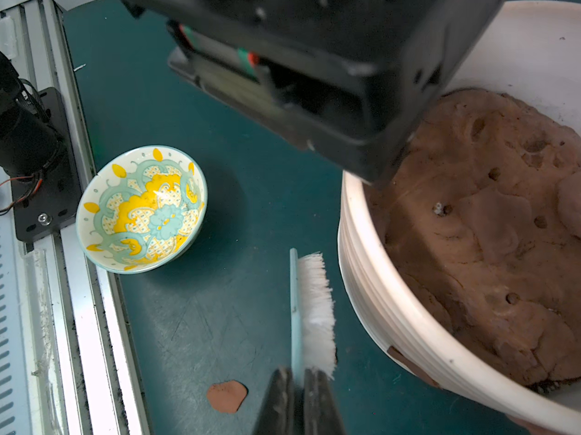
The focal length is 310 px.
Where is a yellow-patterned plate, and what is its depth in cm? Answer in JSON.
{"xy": [142, 203], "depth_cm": 35.1}
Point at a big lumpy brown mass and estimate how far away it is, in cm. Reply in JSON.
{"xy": [517, 230], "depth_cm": 19.0}
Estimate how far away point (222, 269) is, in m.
0.325
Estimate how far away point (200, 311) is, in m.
0.310
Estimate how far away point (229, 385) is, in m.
0.280
